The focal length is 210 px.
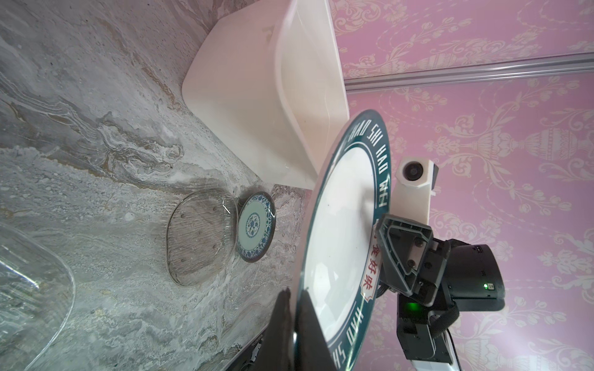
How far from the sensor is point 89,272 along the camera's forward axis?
0.23 metres

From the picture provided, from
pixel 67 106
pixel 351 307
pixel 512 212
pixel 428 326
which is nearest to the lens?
pixel 351 307

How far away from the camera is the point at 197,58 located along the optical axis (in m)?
0.32

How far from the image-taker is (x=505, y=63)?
0.57 m

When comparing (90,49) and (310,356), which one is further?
(90,49)

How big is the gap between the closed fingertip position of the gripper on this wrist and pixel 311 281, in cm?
3.3

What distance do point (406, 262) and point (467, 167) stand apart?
603 mm

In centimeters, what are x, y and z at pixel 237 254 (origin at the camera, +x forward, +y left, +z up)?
(44.8, 12.3, -14.6)

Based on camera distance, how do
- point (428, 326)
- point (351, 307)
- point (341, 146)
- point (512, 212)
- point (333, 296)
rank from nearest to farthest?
point (341, 146) < point (333, 296) < point (351, 307) < point (428, 326) < point (512, 212)

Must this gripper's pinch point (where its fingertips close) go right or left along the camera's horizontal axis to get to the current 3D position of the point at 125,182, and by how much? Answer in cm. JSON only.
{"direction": "left", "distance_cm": 20.5}

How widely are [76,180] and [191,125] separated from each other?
15.5cm

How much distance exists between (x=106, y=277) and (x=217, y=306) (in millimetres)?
214

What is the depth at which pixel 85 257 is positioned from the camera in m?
0.22

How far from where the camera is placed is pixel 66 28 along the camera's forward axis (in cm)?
20.0

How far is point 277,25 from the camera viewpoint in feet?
0.72

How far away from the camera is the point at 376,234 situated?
18.1 cm

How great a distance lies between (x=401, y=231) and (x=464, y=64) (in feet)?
2.20

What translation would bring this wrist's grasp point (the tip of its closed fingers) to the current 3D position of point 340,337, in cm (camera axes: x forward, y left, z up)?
(6.5, -3.5, -6.2)

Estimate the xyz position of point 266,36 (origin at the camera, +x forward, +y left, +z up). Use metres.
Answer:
(0.234, 0.031, 0.154)

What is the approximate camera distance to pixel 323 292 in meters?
0.14

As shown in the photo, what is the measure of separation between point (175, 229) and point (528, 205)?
0.85 metres

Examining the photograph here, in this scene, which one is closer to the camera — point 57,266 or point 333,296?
point 333,296

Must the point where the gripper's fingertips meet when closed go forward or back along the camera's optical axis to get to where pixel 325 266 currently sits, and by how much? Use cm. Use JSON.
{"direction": "forward", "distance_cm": 4.4}

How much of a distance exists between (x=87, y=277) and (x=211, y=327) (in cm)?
24.3

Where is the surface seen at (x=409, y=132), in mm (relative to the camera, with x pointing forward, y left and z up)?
(695, -383, 156)

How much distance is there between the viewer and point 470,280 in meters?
0.24

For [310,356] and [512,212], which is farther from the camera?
[512,212]
